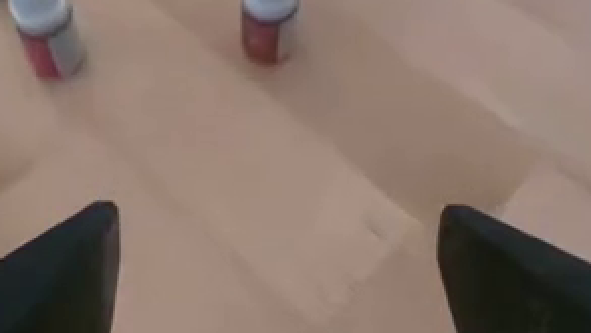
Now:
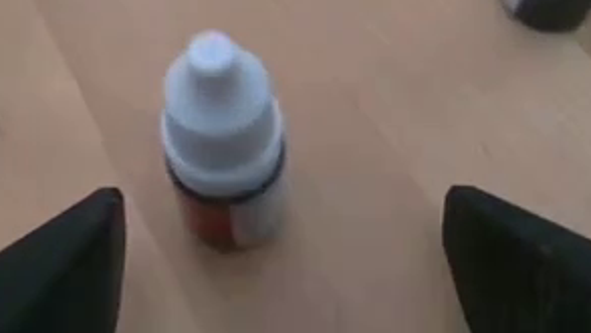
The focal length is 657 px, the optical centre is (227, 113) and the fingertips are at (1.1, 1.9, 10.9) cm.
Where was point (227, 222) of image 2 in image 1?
[271, 37]
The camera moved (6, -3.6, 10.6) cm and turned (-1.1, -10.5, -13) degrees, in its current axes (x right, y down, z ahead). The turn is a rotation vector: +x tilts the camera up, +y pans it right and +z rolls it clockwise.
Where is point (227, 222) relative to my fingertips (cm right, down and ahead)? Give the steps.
Match in image 1: (271, 37)
Lens distortion: small
With the camera's turn undone = (271, 37) rotated by (1.1, 10.5, 13) degrees = (412, 48)
Shift in x = 412 - 227 = 185 px
Pixels from centre = 412 - 227 = 185 px
Depth = (focal length * move right - pixels from centre * move ahead) / shift = (657 * 6 - 185 * 10.6) / 185 = (3942 - 1961) / 185 = 1981 / 185 = 10.7 cm
Right of the camera = (x - centre x) * depth / focal length = (227 - 227) * 10.7 / 657 = 0.0 cm
Down from the camera = (y - centre y) * depth / focal length = (222 - 113) * 10.7 / 657 = 1.8 cm
From the fingertips = (right, down, depth) - fingertips = (0.0, 1.8, 10.7) - (1.1, 1.9, 10.9) = (-1.1, -0.1, -0.2) cm
Is that point where the fingertips would close? yes
